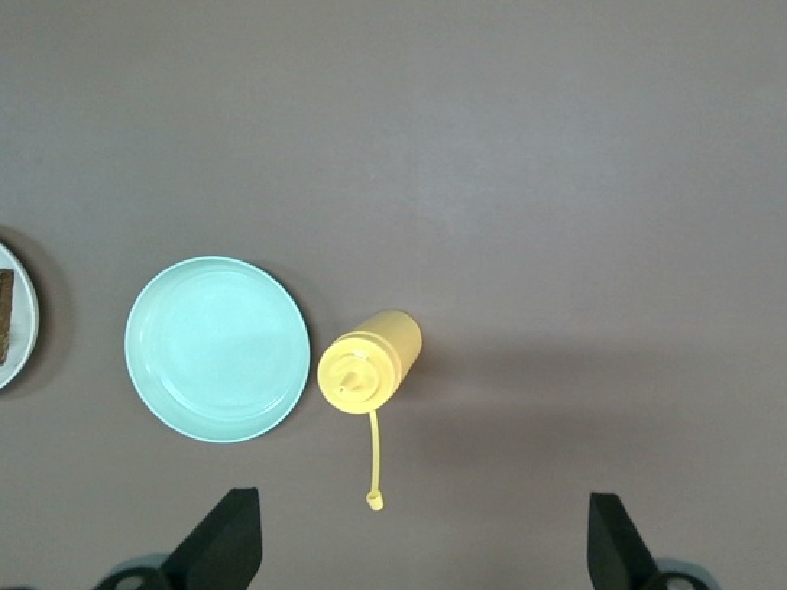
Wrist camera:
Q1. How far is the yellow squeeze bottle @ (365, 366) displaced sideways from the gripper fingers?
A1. It's 6.3 cm left.

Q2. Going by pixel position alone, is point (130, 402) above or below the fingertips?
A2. Point (130, 402) appears above the fingertips in the photo.

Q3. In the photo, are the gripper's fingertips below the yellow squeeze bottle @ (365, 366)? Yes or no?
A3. Yes.

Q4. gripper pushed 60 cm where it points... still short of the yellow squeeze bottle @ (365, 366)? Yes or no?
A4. No

